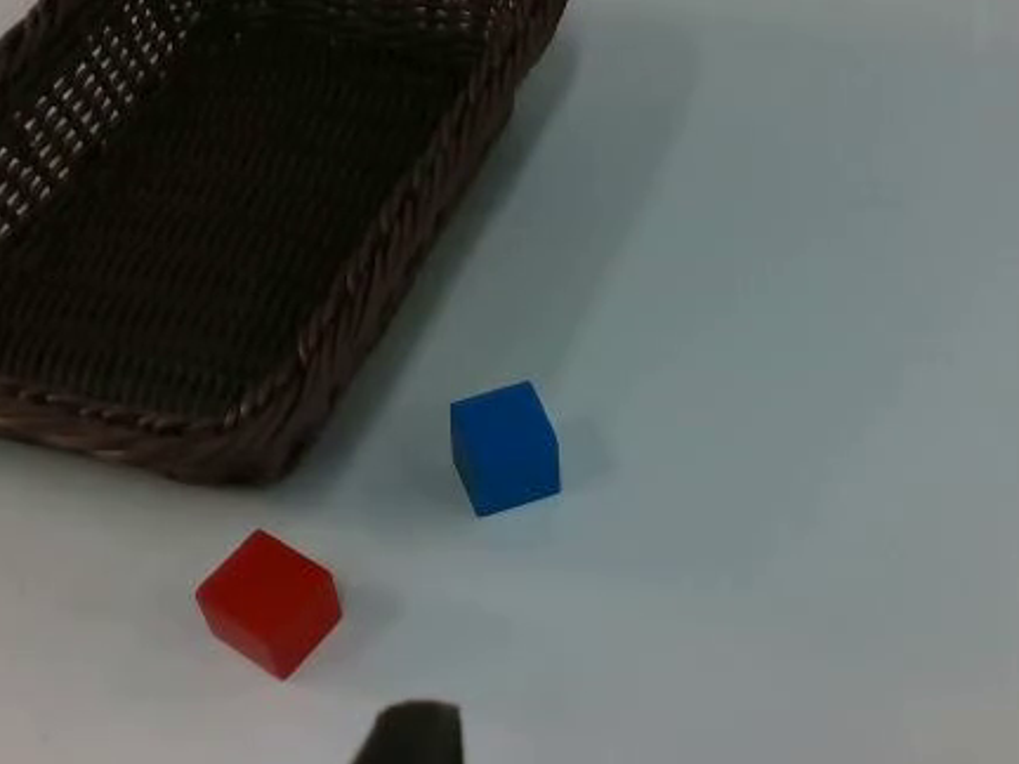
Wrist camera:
**Suppose someone exchanges the positions of the small red block at (272,602) and the small blue block at (505,444); where would the small blue block at (505,444) sit relative to the small red block at (272,602) in the photo, right or left?**
left

**Claim one: the small red block at (272,602) sits left of the small blue block at (505,444). Claim two: the small red block at (272,602) sits right of the small blue block at (505,444). Which claim is true, the first claim or the second claim?**
the first claim

**Moving the basket at (171,180) which way, right or left, would make it less off-centre in the picture?**
right

